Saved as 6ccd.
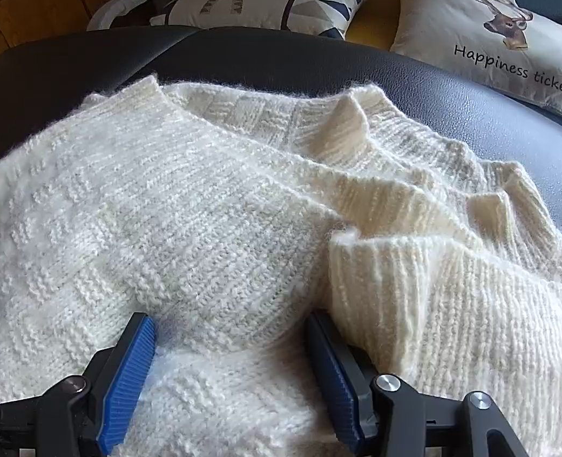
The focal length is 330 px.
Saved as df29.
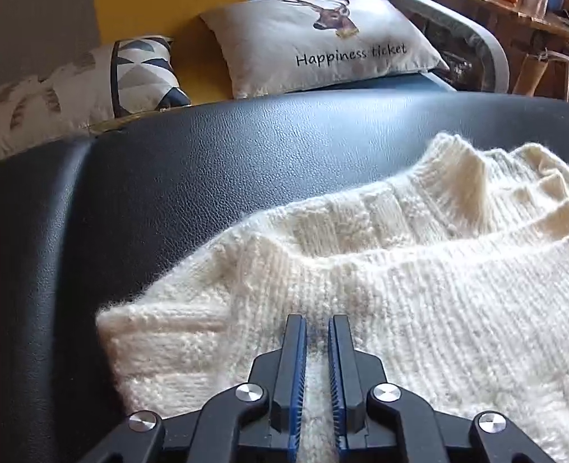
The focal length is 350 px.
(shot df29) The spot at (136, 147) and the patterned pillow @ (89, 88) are 40.6 centimeters apart.
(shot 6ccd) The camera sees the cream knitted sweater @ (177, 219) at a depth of 13.9 centimeters.
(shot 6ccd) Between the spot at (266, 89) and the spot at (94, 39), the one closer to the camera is the spot at (266, 89).
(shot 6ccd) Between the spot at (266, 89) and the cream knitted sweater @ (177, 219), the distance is 16.2 centimeters.
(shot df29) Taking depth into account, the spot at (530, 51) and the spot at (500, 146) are 117.0 centimeters apart.
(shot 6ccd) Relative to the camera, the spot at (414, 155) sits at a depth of 18.1 centimeters.
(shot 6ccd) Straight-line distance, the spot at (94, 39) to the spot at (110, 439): 59.0 centimeters.
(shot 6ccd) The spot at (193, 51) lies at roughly 31.7 centimeters from the camera.
